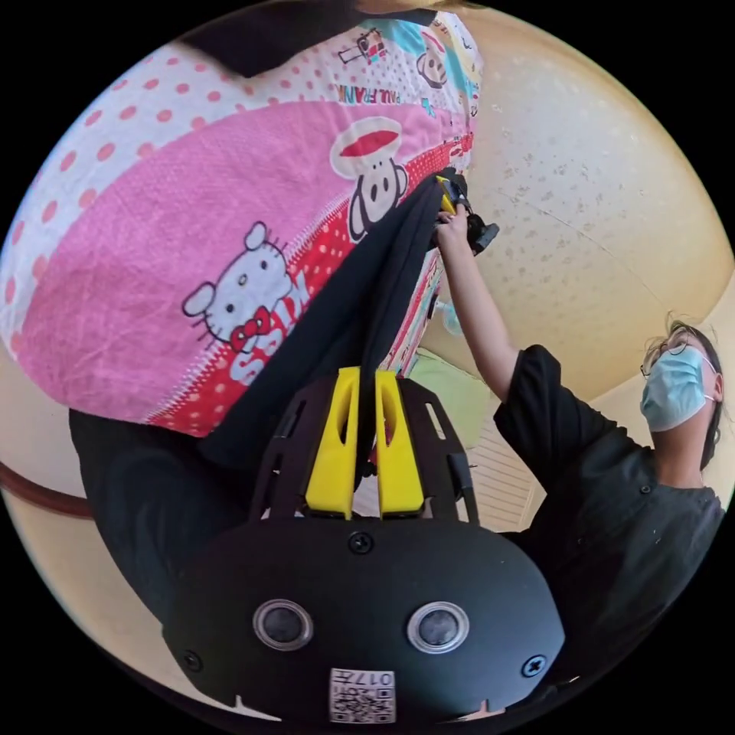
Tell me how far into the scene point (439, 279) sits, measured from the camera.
1.426 m.
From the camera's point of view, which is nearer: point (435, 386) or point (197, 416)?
Point (197, 416).
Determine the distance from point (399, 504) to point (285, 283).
0.165 m.
